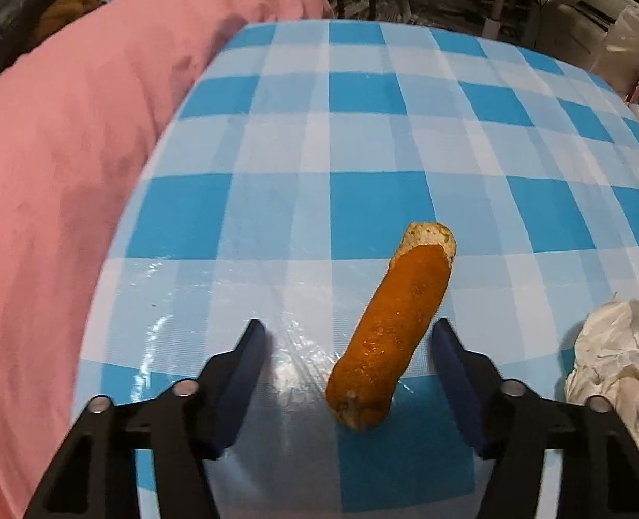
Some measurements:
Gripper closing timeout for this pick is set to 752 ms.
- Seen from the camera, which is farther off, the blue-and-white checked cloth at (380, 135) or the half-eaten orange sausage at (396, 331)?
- the blue-and-white checked cloth
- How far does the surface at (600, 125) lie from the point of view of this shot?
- 8.0 inches
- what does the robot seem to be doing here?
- It seems to be lining up its gripper to grab the orange sausage-shaped item.
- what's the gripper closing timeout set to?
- 752 ms
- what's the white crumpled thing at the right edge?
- looks like crumpled paper or tissue
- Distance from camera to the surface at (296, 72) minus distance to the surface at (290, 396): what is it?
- 4.2 inches
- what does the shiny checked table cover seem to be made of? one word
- Plastic
